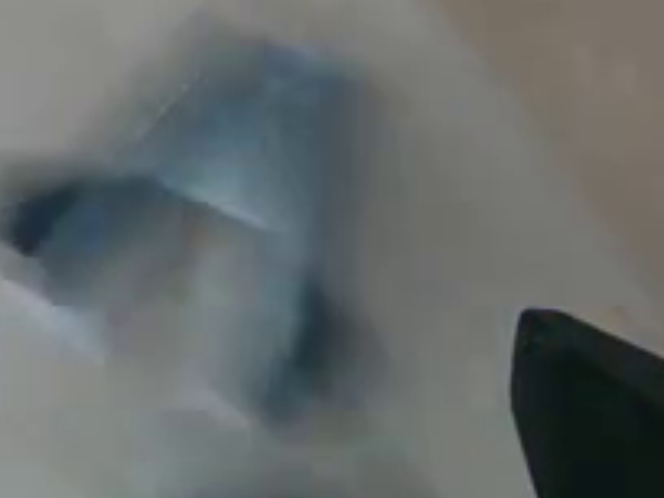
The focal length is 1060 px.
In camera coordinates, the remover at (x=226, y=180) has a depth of 15.3 cm.
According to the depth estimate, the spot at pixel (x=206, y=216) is 16.4 cm from the camera.
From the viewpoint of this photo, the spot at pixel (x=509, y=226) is 14.9 cm away.
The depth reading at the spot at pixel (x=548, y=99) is 14.5 cm.
